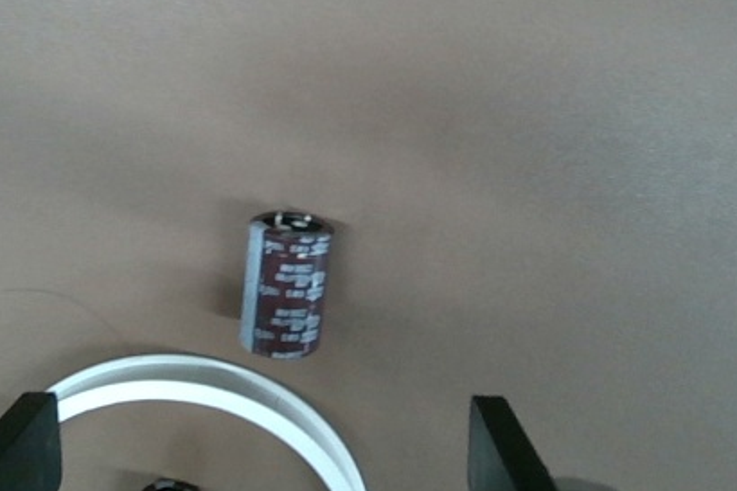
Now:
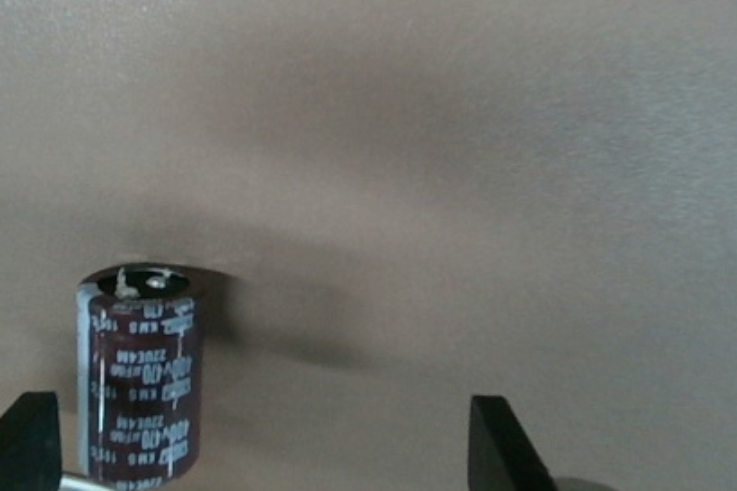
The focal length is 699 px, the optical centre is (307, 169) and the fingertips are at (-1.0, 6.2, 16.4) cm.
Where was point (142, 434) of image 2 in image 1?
[292, 320]
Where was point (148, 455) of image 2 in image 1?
[294, 336]
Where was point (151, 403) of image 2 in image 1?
[299, 300]
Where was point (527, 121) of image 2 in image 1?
[550, 125]
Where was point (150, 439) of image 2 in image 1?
[296, 325]
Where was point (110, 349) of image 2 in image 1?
[276, 263]
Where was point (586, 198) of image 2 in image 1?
[589, 180]
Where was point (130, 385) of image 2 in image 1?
[287, 287]
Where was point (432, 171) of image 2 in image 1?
[481, 158]
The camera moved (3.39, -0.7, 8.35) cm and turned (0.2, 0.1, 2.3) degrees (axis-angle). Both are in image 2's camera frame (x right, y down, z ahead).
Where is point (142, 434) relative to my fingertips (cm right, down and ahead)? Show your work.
In image 1: (292, 320)
Lens distortion: small
Corrected for the turn = (292, 320) rotated by (-0.2, -0.1, -2.3) degrees = (297, 323)
Disparity in x = 297 - 142 = 155 px
Pixels from centre = 297 - 307 = -10 px
Depth = (focal length × move right - pixels from centre × move ahead) / disparity = (699 × 3.39 - (-10) × 8.35) / 155 = (2369.61 - (-83.5)) / 155 = 2453.11 / 155 = 15.8 cm
Right of the camera = (x - centre x) × depth / focal length = (142 - 307) × 15.8 / 699 = -3.7 cm
Down from the camera = (y - centre y) × depth / focal length = (434 - 169) × 15.8 / 699 = 6.0 cm
From the fingertips = (right, down, depth) - fingertips = (-3.7, 6.0, 15.8) - (-1.0, 6.2, 16.4) = (-2.7, -0.2, -0.6) cm
Is that point where the fingertips would close? maybe
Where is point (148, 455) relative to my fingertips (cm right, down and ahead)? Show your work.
In image 1: (294, 336)
Lens distortion: small
Corrected for the turn = (294, 336) rotated by (-0.2, -0.1, -2.3) degrees = (300, 339)
Disparity in x = 300 - 148 = 152 px
Pixels from centre = 300 - 307 = -7 px
Depth = (focal length × move right - pixels from centre × move ahead) / disparity = (699 × 3.39 - (-7) × 8.35) / 152 = (2369.61 - (-58.45)) / 152 = 2428.06 / 152 = 16.0 cm
Right of the camera = (x - centre x) × depth / focal length = (148 - 307) × 16.0 / 699 = -3.6 cm
Down from the camera = (y - centre y) × depth / focal length = (455 - 169) × 16.0 / 699 = 6.5 cm
From the fingertips = (right, down, depth) - fingertips = (-3.6, 6.5, 16.0) - (-1.0, 6.2, 16.4) = (-2.6, 0.3, -0.4) cm
Is that point where the fingertips would close? maybe
